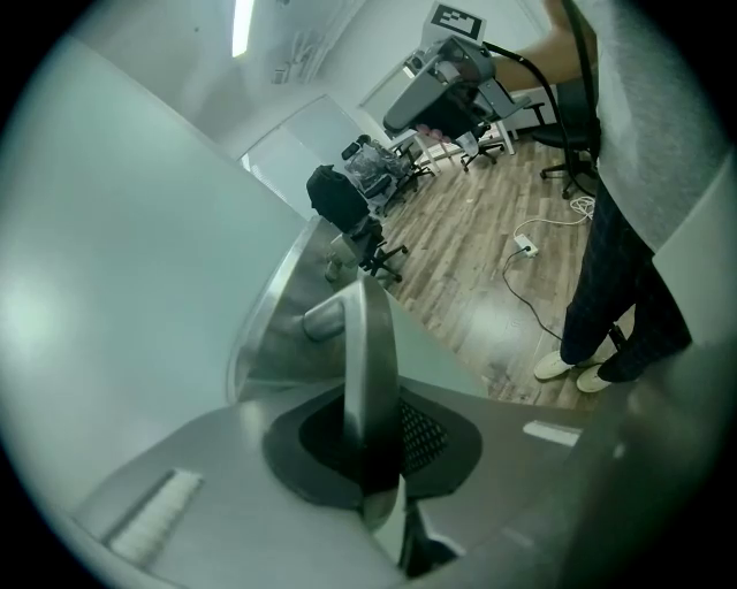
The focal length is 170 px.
> Depth reading at point 411,300? In meters, please. Format: JSON
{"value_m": 1.32}
> Out of point 503,235 and point 394,221, which one is the farther away? Format: JSON
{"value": "point 394,221"}
> Point 466,169 and point 514,224: which one is nearer to the camera? Format: JSON
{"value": "point 514,224"}
> How much distance separates the camera from point 457,328? In meters, please. Format: JSON
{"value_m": 0.96}
> If you stretched a string from point 411,300 straight to point 457,328, how long would it be? In meters, please. Format: JSON
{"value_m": 0.44}
> please estimate depth for point 401,191
In meters, please. Format: JSON
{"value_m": 2.56}
> distance from point 503,235 to point 514,224? In meters, please. Format: JSON
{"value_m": 0.13}
